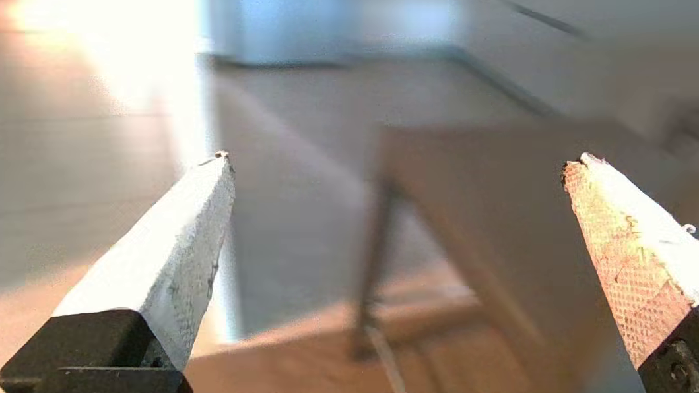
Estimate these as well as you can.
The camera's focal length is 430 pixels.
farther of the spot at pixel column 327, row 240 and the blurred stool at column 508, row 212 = spot at pixel column 327, row 240
